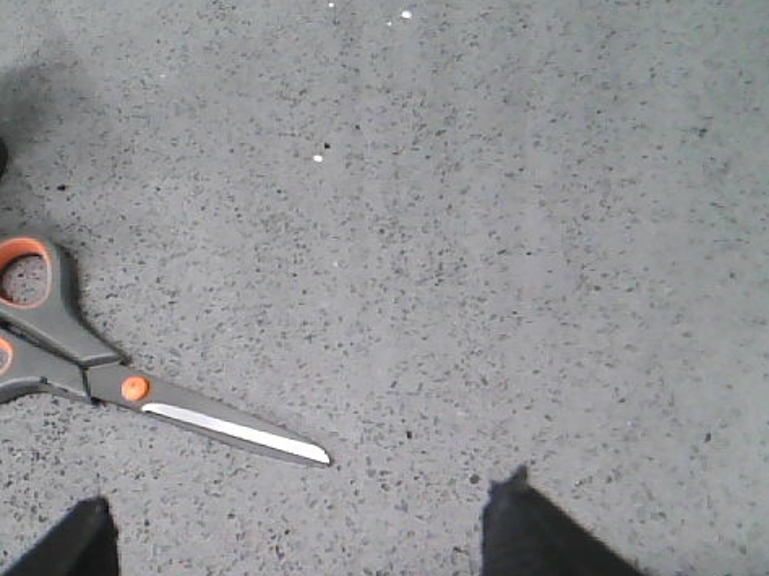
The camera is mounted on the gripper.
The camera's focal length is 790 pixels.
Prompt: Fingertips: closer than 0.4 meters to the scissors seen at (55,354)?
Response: Yes.

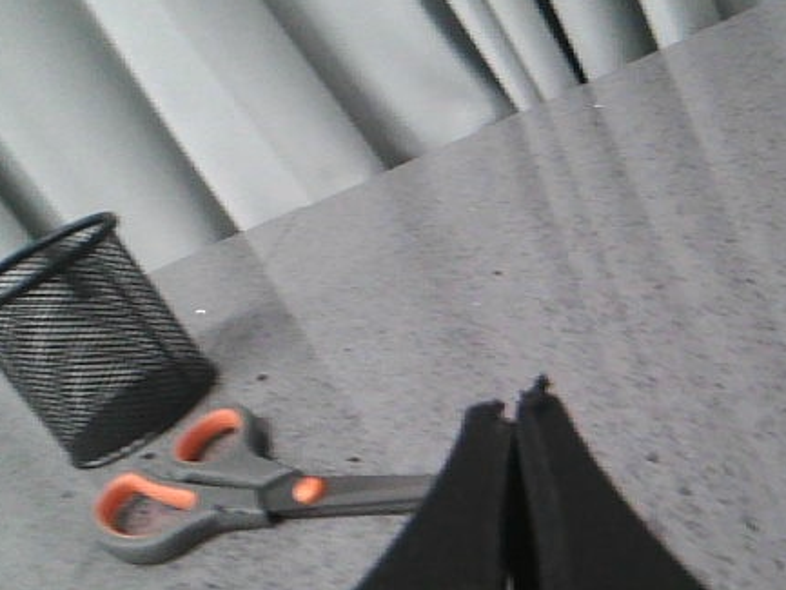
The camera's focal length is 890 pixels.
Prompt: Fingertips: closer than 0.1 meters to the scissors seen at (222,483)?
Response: No.

